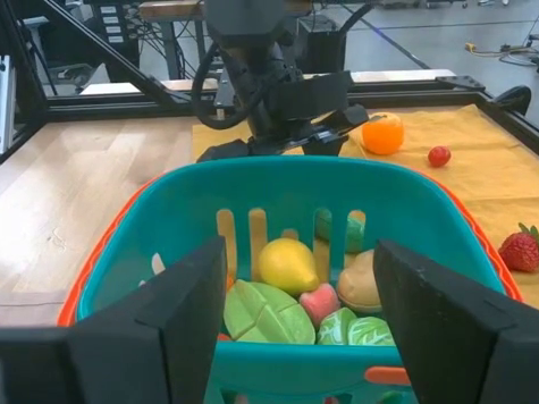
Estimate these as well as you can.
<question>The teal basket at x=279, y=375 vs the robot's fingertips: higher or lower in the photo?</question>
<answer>Lower.</answer>
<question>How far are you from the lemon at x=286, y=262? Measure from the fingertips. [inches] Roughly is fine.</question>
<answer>7 in.</answer>
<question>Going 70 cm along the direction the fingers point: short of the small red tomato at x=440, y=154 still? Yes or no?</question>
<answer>No.</answer>
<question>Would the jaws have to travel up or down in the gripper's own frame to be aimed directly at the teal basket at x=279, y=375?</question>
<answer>Down.</answer>
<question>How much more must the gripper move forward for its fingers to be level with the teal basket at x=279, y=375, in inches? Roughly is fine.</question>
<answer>1 in.</answer>
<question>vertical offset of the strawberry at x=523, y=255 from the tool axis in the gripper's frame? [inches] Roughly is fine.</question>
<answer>4 in down.</answer>
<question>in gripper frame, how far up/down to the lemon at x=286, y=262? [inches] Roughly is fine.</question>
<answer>3 in down.</answer>
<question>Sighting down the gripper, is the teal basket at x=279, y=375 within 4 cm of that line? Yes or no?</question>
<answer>No.</answer>
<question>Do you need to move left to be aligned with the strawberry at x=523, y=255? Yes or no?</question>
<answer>No.</answer>
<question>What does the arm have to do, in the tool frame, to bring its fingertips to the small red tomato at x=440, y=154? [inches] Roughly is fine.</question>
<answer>8 in right, 2 in down and 13 in forward.</answer>
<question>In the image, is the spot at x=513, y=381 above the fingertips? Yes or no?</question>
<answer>No.</answer>
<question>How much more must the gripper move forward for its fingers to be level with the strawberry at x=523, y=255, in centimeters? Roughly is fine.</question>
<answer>17 cm.</answer>
